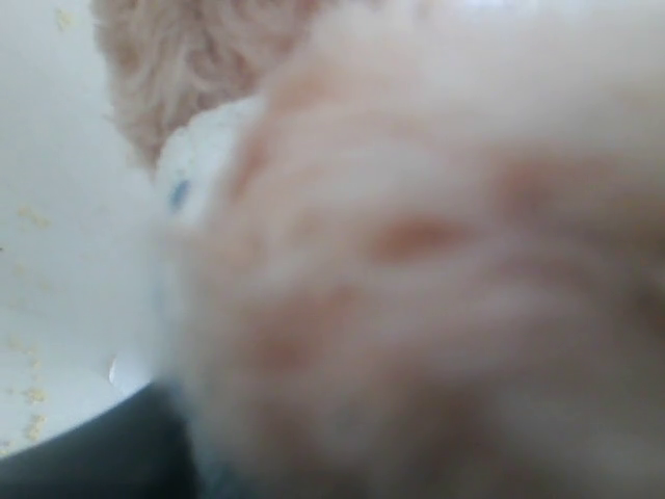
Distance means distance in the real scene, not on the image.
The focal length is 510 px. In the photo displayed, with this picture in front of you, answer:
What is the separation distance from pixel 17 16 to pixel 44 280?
110 millimetres

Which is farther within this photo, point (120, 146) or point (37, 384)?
point (120, 146)

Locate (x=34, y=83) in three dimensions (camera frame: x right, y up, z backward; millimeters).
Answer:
(-124, 60, -218)

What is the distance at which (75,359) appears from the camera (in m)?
0.212

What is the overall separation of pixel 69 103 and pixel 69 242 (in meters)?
0.064

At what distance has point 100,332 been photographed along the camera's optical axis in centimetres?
22.6

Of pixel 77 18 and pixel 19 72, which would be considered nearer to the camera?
pixel 19 72

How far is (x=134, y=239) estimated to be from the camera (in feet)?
0.842

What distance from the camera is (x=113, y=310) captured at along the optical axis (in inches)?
9.29

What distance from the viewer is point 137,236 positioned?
0.260m

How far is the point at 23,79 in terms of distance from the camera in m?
0.212

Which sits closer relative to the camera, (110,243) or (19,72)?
(19,72)

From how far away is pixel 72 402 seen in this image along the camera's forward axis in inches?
8.15

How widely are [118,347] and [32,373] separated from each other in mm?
44

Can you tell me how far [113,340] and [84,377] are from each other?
0.072 feet

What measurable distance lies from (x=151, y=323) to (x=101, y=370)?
0.124 feet

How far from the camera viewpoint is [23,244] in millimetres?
199

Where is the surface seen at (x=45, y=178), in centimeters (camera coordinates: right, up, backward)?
(-11.8, 2.0, -21.4)

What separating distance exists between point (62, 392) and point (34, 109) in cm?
11.6

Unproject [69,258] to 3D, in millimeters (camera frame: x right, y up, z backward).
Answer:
(-110, -13, -218)

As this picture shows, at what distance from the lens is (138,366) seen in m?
0.245

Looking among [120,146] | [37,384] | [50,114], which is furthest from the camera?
[120,146]

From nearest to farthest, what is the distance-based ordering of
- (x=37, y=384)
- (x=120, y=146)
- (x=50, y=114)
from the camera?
(x=37, y=384)
(x=50, y=114)
(x=120, y=146)
